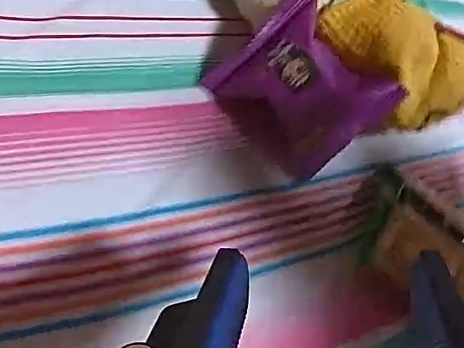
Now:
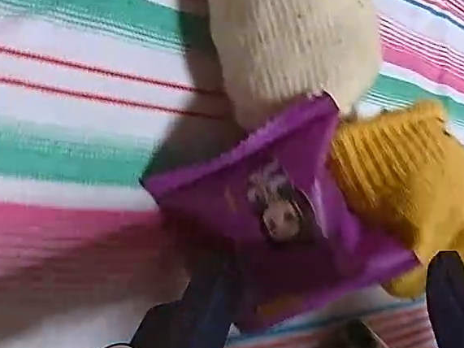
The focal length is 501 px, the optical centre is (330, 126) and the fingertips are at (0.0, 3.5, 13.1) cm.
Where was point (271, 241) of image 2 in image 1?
[292, 89]
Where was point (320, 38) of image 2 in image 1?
out of view
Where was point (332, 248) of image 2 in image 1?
[340, 89]
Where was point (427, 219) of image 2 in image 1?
[403, 57]
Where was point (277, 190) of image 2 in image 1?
[288, 53]
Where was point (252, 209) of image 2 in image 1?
[275, 73]
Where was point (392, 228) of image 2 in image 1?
[380, 71]
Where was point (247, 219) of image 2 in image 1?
[274, 83]
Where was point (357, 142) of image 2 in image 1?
[337, 17]
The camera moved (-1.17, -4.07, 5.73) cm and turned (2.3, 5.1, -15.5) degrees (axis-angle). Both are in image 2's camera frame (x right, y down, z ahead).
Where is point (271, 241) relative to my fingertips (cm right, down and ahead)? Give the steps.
Same point in image 1: (292, 89)
Lens distortion: small
Without the rotation = (292, 89) rotated by (-2.3, -5.1, 15.5) degrees = (256, 94)
Parallax in y = 94 - 241 = -147 px
Pixels from centre = 94 - 126 = -32 px
Depth = (focal length * move down - pixels from centre * move ahead) / parallax = (501 * (-4.07) - (-32) * 5.73) / (-147) = (-2039.07 - (-183.36)) / (-147) = -1855.71 / (-147) = 12.6 cm
Right of the camera = (x - centre x) * depth / focal length = (271 - 330) * 12.6 / 501 = -1.5 cm
Down from the camera = (y - centre y) * depth / focal length = (241 - 126) * 12.6 / 501 = 2.9 cm
From the fingertips = (right, down, depth) - fingertips = (-1.5, 2.9, 12.6) - (0.0, 3.5, 13.1) = (-1.5, -0.6, -0.5) cm
Would the fingertips close on that exact spot? yes
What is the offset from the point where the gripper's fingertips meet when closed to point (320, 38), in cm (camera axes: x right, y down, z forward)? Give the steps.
Same point in image 1: out of view, so can't triangulate
Depth ≈ 14.2 cm
Right of the camera = (x - centre x) * depth / focal length = (320 - 330) * 14.2 / 501 = -0.3 cm
Down from the camera = (y - centre y) * depth / focal length = (38 - 126) * 14.2 / 501 = -2.5 cm
From the fingertips = (right, down, depth) - fingertips = (-0.3, -2.5, 14.2) - (0.0, 3.5, 13.1) = (-0.3, -6.0, 1.1) cm
Would the fingertips close on that exact spot? no
